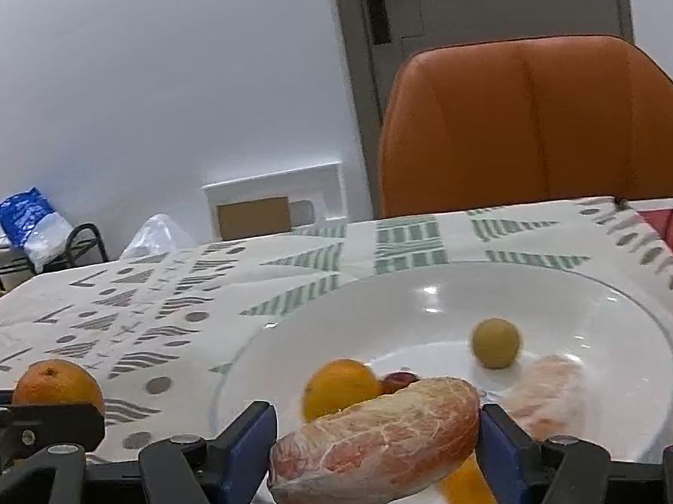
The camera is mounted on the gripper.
Operator: For someone opposite the camera, to bring the green fruit near (494, 341) closer to the small orange fruit near (339, 385), should I say move it to your right or left?
Robot: right
Operator: Which direction word would guide someone correctly about where the green fruit near (494, 341) is relative to the small orange fruit near (339, 385), left or right?
Robot: right
